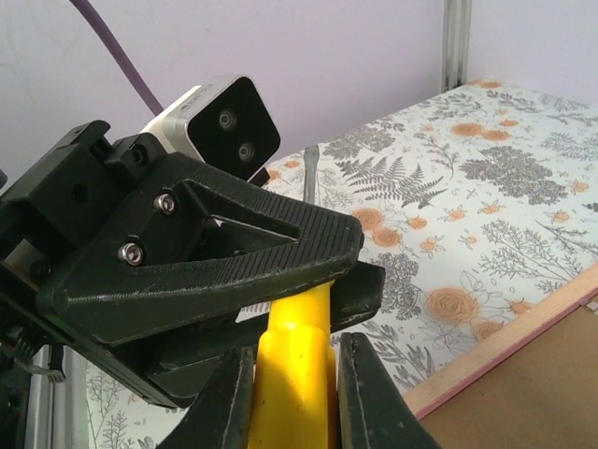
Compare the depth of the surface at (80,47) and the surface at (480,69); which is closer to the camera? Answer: The surface at (80,47), I think.
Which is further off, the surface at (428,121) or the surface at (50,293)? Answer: The more distant is the surface at (428,121).
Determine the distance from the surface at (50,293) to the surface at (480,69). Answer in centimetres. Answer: It comes to 77.0cm.
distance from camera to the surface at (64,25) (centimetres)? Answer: It's about 44.8cm away.
